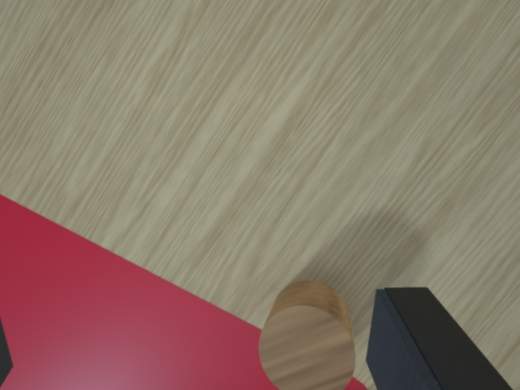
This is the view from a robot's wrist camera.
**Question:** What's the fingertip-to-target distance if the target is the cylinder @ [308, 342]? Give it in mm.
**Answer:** Roughly 104 millimeters.

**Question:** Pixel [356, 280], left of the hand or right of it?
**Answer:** Right!

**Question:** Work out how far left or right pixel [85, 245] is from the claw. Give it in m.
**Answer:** Should be 0.081 meters left.

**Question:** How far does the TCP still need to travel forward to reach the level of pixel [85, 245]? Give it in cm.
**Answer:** Approx. 13.9 centimeters.

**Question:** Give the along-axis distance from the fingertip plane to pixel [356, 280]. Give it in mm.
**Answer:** 98 millimeters ahead.

